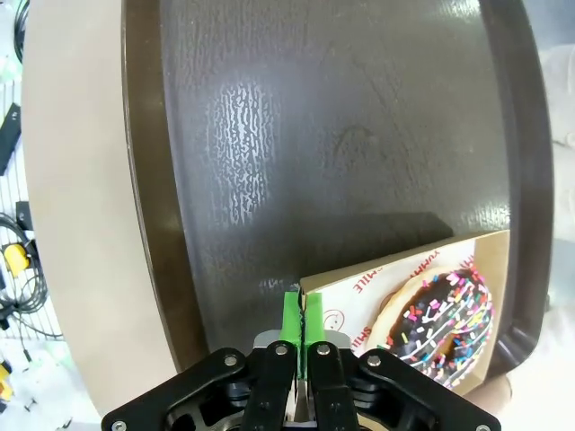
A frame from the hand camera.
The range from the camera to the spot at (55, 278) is 406 mm.
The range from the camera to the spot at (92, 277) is 411 mm.
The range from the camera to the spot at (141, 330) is 430 mm.
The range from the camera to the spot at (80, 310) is 417 mm.
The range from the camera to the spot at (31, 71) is 349 mm.
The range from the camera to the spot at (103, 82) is 368 mm.
